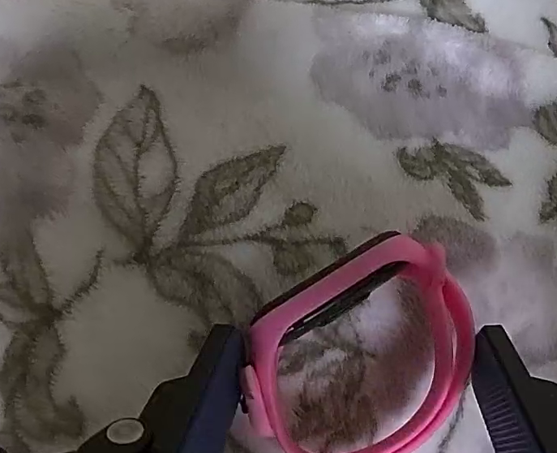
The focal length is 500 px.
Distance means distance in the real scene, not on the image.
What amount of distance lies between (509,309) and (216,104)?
0.359ft

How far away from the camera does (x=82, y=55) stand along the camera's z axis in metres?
0.149

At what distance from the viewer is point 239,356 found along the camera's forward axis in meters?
0.114

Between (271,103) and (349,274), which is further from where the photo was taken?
(271,103)

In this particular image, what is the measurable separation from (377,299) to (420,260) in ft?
0.074

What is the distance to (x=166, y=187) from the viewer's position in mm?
142

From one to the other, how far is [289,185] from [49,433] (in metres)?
0.101

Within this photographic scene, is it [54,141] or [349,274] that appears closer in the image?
[349,274]

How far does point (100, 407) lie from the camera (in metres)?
0.126

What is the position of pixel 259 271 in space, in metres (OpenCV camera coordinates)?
(-0.005, 0.012, 0.138)

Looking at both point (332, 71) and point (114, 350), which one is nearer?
point (114, 350)

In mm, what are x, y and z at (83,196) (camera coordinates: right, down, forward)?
(-58, -8, 140)

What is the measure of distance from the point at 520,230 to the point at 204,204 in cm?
9.8

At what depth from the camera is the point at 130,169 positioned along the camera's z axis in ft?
0.468

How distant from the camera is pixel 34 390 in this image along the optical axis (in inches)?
4.93

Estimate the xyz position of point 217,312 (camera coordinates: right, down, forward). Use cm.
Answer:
(-1.7, 2.3, 13.4)

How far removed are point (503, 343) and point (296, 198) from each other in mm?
71

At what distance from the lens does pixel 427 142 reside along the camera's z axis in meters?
0.151

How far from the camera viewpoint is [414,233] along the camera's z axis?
0.469 feet

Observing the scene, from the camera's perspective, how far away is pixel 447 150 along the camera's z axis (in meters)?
0.150

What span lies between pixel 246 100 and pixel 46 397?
4.16 inches
